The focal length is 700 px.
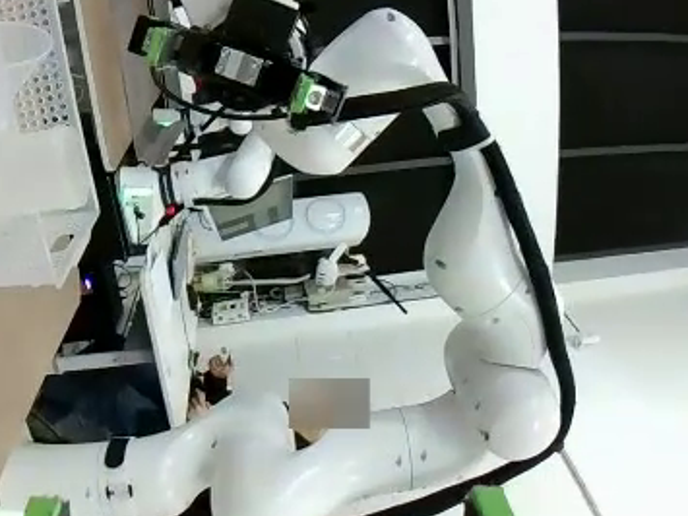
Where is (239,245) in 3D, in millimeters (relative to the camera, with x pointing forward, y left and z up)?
(3292, 492, 62)

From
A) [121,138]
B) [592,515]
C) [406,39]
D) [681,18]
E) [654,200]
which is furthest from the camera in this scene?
[654,200]

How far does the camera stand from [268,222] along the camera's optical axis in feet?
10.601

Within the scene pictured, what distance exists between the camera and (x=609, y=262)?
16.196ft

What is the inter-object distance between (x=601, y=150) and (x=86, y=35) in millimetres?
3849

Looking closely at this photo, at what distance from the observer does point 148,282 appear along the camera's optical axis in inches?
74.36

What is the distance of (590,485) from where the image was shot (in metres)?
3.119

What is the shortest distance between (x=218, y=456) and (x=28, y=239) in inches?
15.30

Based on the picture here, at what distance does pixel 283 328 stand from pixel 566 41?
8.647 ft

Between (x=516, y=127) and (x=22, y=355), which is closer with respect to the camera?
(x=22, y=355)

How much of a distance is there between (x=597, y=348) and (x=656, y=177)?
4.683 ft

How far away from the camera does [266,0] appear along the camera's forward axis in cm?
49.9

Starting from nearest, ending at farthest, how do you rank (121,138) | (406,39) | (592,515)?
(406,39), (121,138), (592,515)

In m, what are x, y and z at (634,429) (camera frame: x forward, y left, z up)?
(3.432, -1.555, -0.873)

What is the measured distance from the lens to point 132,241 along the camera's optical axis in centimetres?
187.0

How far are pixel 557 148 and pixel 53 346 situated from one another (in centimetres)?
417.6

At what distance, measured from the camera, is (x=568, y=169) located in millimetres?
4620

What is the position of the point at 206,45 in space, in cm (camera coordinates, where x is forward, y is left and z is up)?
(46.2, 9.2, 14.7)

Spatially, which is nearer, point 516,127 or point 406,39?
point 406,39

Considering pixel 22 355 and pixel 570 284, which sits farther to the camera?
pixel 570 284

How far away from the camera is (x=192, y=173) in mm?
1841

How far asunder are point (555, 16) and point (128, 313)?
10.151 feet

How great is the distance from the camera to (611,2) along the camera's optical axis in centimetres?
407.5
